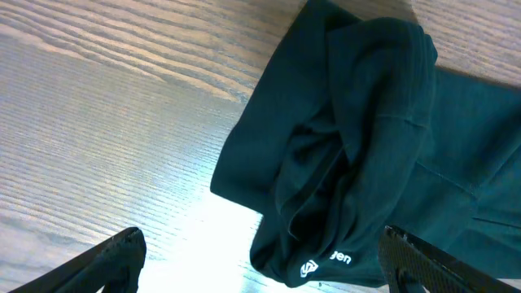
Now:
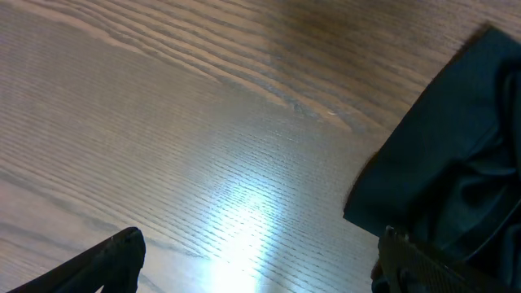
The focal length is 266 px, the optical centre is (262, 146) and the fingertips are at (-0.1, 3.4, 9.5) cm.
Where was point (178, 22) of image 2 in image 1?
[115, 22]
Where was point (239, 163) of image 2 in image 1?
[193, 161]
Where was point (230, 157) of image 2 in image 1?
[183, 156]
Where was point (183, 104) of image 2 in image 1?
[130, 106]
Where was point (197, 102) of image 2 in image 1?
[144, 103]
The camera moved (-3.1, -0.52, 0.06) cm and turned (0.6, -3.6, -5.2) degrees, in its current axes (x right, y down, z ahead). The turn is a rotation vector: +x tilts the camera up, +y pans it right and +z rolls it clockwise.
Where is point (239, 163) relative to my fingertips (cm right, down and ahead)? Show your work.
Match in image 1: (193, 161)
Lens distortion: small
With the camera's turn undone = (193, 161) rotated by (-0.6, 3.6, 5.2) degrees = (209, 158)
Disparity in x = 209 − 239 = -30 px
Pixels from centre = 209 − 262 = -53 px
Depth = (focal length × move right − pixels from centre × move ahead) / disparity = (266 × (-3.1) − (-53) × 0.06) / (-30) = (-824.6 − (-3.18)) / (-30) = -821.42 / (-30) = 27.4 cm
Right of the camera = (x − centre x) × depth / focal length = (239 − 262) × 27.4 / 266 = -2.4 cm
Down from the camera = (y − centre y) × depth / focal length = (163 − 146) × 27.4 / 266 = 1.8 cm
Offset = (right, down, depth) − fingertips = (-2.4, 1.8, 27.4) − (-0.1, 3.4, 9.5) = (-2.3, -1.6, 17.9) cm
Would the fingertips close on that exact spot? no
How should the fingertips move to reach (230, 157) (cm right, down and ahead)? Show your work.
Match in image 1: (183, 156)
Lens distortion: small
With the camera's turn undone = (183, 156) rotated by (-0.6, 3.6, 5.2) degrees = (200, 152)
Disparity in x = 200 − 230 = -30 px
Pixels from centre = 200 − 262 = -62 px
Depth = (focal length × move right − pixels from centre × move ahead) / disparity = (266 × (-3.1) − (-62) × 0.06) / (-30) = (-824.6 − (-3.72)) / (-30) = -820.88 / (-30) = 27.4 cm
Right of the camera = (x − centre x) × depth / focal length = (230 − 262) × 27.4 / 266 = -3.3 cm
Down from the camera = (y − centre y) × depth / focal length = (157 − 146) × 27.4 / 266 = 1.1 cm
Offset = (right, down, depth) − fingertips = (-3.3, 1.1, 27.4) − (-0.1, 3.4, 9.5) = (-3.2, -2.3, 17.9) cm
Would the fingertips close on that exact spot? no
